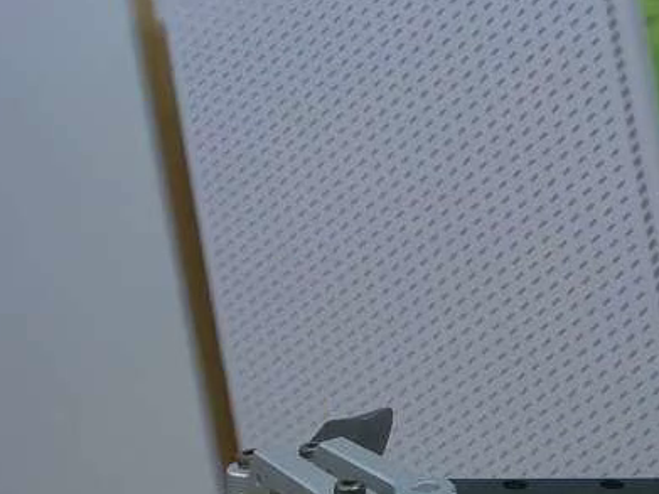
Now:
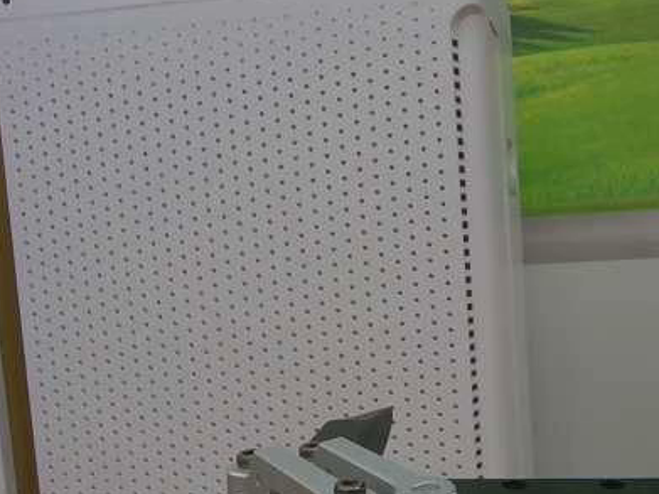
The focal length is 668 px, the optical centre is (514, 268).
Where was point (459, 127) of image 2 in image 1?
out of view
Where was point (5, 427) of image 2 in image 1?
[200, 372]
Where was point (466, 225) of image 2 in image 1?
[626, 92]
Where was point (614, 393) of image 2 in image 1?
out of view
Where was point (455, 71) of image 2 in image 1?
out of view
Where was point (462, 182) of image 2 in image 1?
[618, 50]
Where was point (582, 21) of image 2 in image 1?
out of view
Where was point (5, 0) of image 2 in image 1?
out of view
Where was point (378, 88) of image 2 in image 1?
out of view
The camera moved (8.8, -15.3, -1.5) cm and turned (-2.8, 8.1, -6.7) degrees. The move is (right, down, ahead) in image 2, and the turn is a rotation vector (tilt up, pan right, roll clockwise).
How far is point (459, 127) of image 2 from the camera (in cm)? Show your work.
Match in image 1: out of view, so can't triangulate
Depth ≈ 66.4 cm
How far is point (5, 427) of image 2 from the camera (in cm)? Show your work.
Match in image 1: (200, 372)
Lens distortion: small
Without the rotation = (200, 372) rotated by (2.8, -8.1, 6.7) degrees = (69, 300)
Parallax in y = 300 - 427 = -127 px
Pixels from centre = 300 - 268 = 32 px
Depth = (focal length · move down - pixels from centre · move ahead) / parallax = (668 · (-15.3) - 32 · (-1.5)) / (-127) = (-10220.4 - (-48)) / (-127) = -10172.4 / (-127) = 80.1 cm
